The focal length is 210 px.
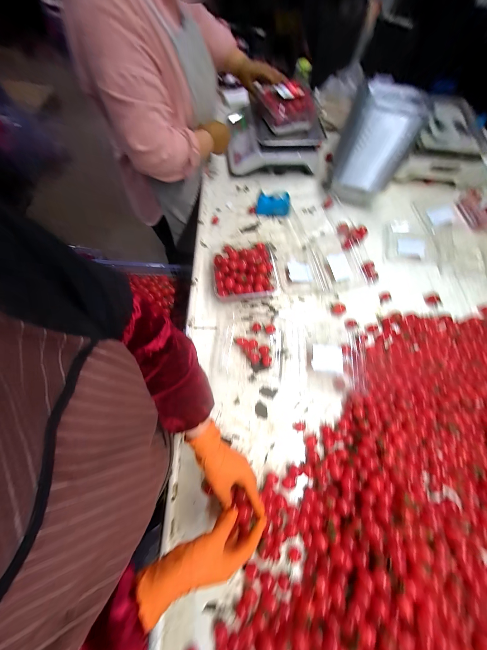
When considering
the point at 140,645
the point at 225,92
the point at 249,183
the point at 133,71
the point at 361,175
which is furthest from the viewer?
the point at 225,92

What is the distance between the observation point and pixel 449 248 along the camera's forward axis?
0.678 m

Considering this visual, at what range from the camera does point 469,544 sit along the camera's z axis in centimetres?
40.8

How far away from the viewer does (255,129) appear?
667 millimetres

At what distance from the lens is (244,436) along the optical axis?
1.562 ft

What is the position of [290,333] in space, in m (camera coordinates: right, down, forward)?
(0.124, 0.023, 0.567)

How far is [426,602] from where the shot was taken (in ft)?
1.054

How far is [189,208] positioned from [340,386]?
787mm

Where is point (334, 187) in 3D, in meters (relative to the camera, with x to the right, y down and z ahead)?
(0.310, -0.469, 0.729)

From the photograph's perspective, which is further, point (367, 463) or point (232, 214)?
point (232, 214)

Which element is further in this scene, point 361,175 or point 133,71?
point 361,175

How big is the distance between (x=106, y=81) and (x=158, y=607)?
897 millimetres

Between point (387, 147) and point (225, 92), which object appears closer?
point (387, 147)

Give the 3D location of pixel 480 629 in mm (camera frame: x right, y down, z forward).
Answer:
(384, 493, 347)

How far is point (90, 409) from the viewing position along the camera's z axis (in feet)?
0.609

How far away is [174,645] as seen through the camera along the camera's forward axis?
0.350 m

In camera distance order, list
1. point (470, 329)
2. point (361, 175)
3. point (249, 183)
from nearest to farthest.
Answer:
1. point (470, 329)
2. point (361, 175)
3. point (249, 183)

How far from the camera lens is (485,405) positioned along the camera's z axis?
0.501 meters

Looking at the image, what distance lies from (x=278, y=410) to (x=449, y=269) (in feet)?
2.237

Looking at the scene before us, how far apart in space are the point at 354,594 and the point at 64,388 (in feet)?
1.792

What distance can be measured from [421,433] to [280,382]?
12.83 inches

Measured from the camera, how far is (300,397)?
0.517 meters

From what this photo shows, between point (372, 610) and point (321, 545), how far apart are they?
0.307 ft
